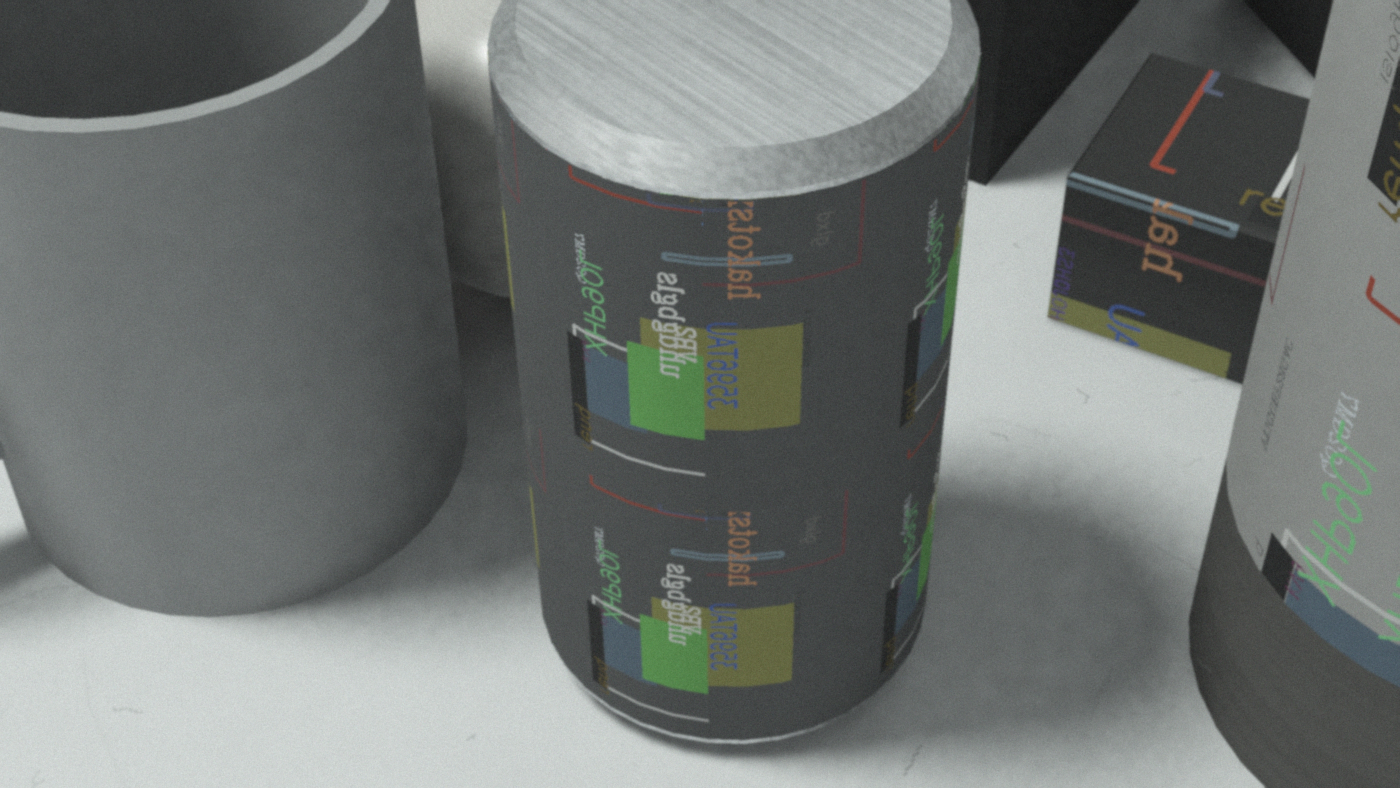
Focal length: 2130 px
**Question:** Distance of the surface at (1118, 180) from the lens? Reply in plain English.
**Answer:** The depth is 39.1 centimetres.

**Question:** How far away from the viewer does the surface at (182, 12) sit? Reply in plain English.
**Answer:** Depth: 37.5 centimetres.

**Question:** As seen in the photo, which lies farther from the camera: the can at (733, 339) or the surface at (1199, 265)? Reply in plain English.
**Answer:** It would be the surface at (1199, 265).

